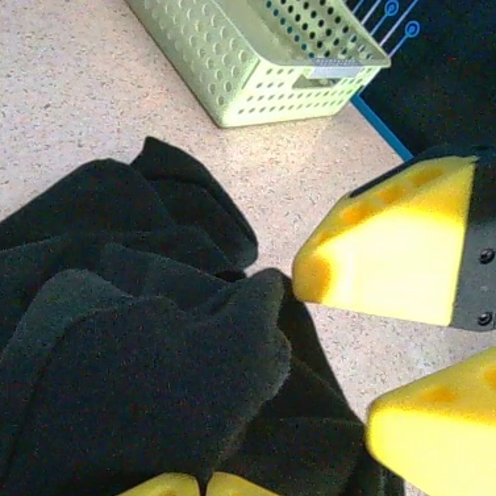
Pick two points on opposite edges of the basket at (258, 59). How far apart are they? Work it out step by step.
True span ~ 22.4 cm
Opposite edges: (173, 63), (388, 63)
Span in pixels = 388 - 173 = 215 px
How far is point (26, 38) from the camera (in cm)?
43.4
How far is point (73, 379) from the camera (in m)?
0.12
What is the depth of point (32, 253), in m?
0.27
